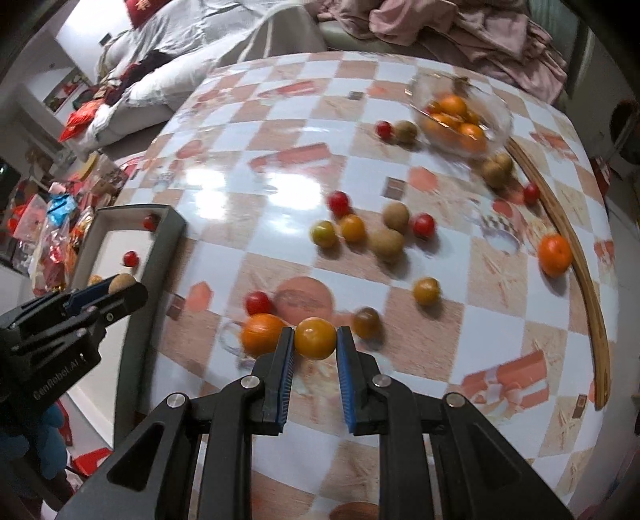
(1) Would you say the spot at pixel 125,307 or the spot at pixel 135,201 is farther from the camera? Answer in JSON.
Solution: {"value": "spot at pixel 135,201"}
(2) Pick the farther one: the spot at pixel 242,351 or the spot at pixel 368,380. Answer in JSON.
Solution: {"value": "spot at pixel 242,351"}
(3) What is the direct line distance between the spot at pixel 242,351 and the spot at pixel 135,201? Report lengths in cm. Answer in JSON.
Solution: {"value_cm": 30.6}
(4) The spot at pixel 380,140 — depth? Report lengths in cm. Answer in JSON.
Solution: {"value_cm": 23.9}
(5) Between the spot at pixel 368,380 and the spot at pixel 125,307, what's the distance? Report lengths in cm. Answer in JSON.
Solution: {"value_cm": 15.2}
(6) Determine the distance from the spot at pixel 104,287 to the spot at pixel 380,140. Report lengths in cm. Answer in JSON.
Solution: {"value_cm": 30.0}
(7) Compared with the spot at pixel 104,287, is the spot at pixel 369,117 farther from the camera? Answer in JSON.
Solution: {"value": true}
